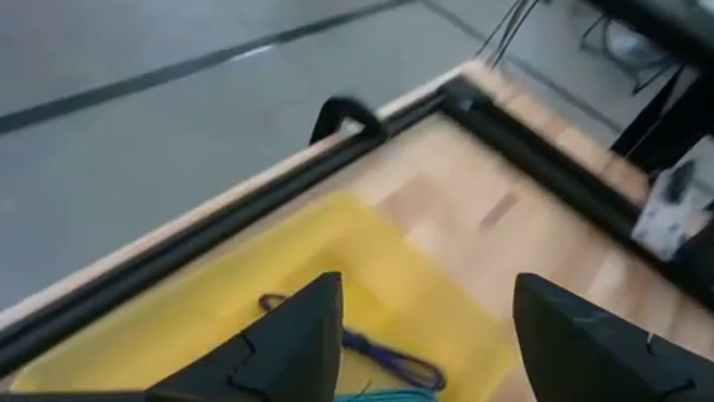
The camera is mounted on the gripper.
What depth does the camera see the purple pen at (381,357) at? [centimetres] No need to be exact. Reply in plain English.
Its depth is about 38 cm.

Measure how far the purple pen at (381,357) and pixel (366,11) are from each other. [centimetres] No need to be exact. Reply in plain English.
Close to 255 cm.

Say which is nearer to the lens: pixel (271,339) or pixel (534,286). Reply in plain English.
It looks like pixel (271,339) is nearer.

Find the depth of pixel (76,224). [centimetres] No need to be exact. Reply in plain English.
133 cm from the camera.

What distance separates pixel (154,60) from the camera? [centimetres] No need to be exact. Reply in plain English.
About 188 cm.

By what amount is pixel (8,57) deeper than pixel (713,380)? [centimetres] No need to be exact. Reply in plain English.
Estimated 163 cm.

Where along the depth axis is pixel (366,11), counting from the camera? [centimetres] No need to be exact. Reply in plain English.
264 cm.

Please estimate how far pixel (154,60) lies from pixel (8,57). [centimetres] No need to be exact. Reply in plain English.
Around 45 cm.

